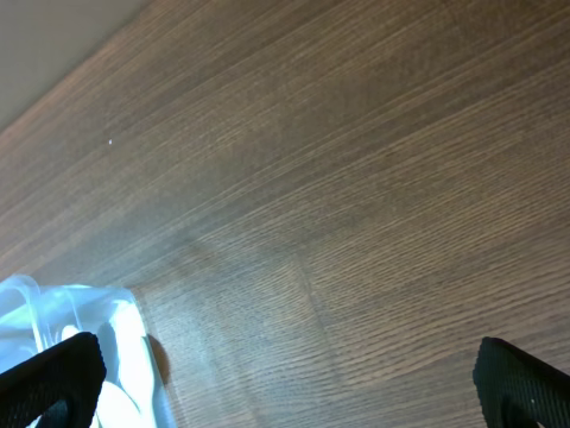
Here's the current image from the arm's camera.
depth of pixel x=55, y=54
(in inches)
Somewhere near 15.4 in.

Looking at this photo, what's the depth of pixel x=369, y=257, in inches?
The camera is 10.3 in from pixel x=369, y=257.

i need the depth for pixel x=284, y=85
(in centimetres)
30.6 cm or so.

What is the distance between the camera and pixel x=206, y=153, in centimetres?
Approximately 32.8 cm.

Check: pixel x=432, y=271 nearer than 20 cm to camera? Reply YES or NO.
NO

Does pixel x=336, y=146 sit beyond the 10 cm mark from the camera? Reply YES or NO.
YES

